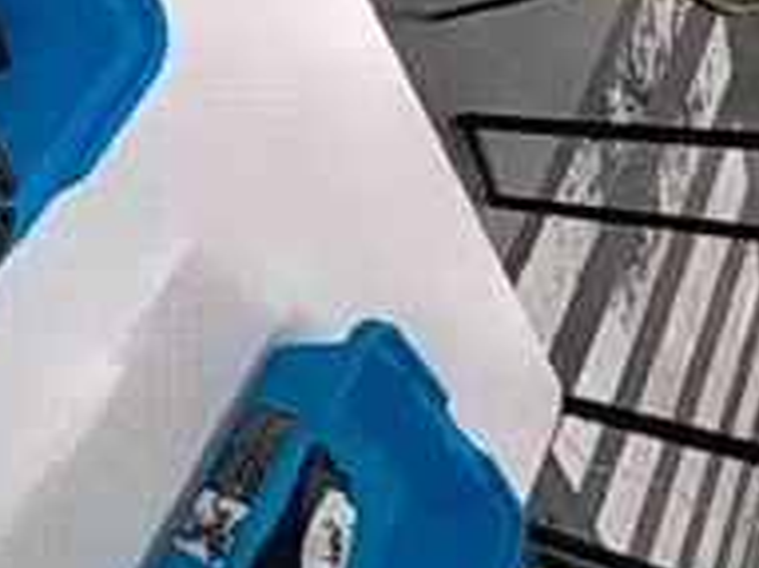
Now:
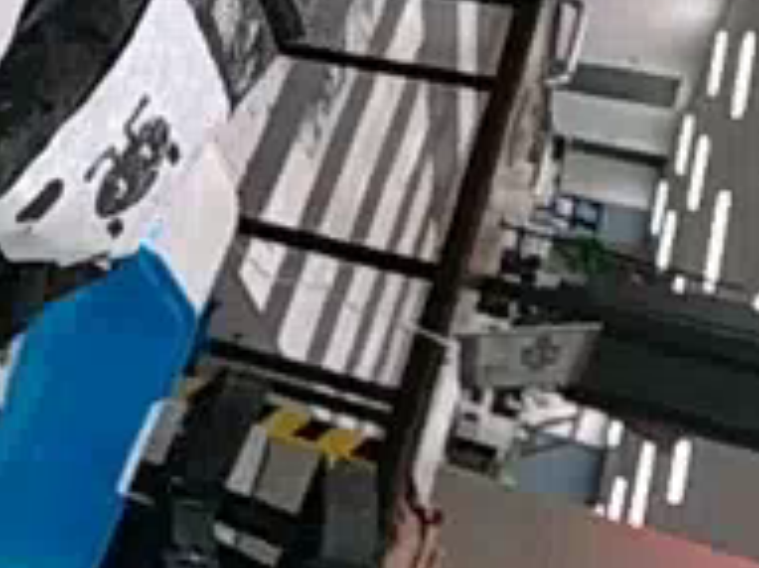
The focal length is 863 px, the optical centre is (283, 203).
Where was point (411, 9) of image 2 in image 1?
[732, 165]
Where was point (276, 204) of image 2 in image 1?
[587, 376]
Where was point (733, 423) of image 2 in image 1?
out of view
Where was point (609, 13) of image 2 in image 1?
out of view
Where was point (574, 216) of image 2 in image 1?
out of view
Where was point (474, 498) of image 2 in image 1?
out of view
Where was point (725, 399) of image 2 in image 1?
out of view
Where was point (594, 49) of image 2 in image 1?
out of view
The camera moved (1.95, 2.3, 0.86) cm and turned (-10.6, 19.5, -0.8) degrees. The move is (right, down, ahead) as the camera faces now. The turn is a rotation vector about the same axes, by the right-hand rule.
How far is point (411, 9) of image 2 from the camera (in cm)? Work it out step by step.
In image 1: (732, 165)
Lens distortion: small
Without the rotation = (732, 165) rotated by (10.6, -19.5, 0.8) degrees = (411, 17)
Parallax in y = 17 - 9 = 8 px, too small to triangulate
Depth: about 489.1 cm
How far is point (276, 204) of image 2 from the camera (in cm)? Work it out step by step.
In image 1: (587, 376)
Lens distortion: small
Without the rotation = (587, 376) rotated by (10.6, -19.5, 0.8) degrees = (277, 210)
Parallax in y = 210 - 204 = 6 px, too small to triangulate
Depth: about 349.9 cm
